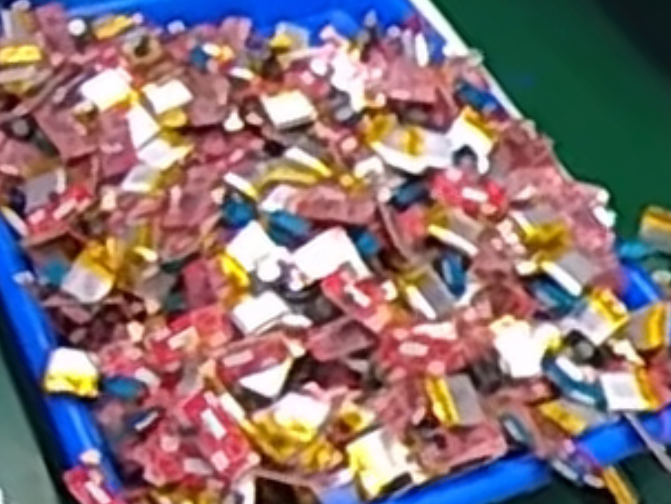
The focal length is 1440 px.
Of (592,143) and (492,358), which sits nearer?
(492,358)

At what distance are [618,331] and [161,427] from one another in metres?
0.185

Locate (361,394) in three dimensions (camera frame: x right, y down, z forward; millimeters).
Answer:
(9, 50, 512)

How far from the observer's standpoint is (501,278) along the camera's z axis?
1.852 ft

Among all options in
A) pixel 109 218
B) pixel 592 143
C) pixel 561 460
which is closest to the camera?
pixel 561 460

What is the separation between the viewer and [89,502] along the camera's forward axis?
481 mm

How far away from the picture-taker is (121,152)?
0.573 m

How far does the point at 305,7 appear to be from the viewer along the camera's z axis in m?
0.728

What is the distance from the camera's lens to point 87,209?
56.0 centimetres

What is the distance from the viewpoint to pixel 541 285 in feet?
1.871

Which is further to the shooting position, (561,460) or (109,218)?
(109,218)

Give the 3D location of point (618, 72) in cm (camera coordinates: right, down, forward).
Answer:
(18.5, -11.8, 94.4)

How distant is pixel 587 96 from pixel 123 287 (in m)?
0.491

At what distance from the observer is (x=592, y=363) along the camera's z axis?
22.14 inches

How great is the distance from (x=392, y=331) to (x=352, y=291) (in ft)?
0.068

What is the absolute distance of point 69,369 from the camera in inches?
20.54

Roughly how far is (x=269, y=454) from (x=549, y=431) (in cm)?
10.6

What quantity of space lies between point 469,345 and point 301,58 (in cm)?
16.7

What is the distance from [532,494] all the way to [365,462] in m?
0.065

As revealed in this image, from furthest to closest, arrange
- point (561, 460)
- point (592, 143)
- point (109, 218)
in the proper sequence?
point (592, 143)
point (109, 218)
point (561, 460)

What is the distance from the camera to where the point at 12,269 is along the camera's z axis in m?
0.563

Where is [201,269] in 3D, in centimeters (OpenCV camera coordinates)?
(-4.9, 0.6, 52.8)

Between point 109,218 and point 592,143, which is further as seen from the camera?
point 592,143
